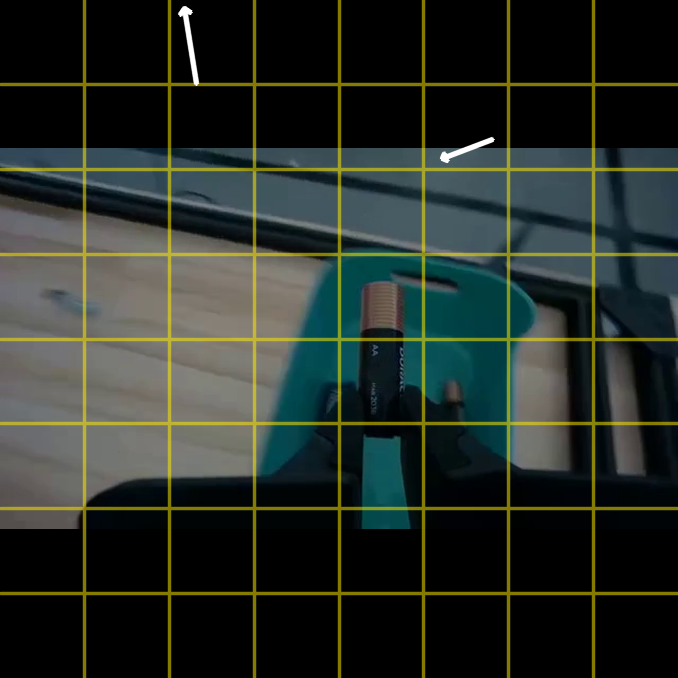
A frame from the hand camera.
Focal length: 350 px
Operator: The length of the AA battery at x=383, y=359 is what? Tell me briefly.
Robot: around 48 mm
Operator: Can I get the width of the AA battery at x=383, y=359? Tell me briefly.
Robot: 14 mm or so.
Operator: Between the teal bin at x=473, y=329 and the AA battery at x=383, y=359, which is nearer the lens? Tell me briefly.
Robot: Closer: the AA battery
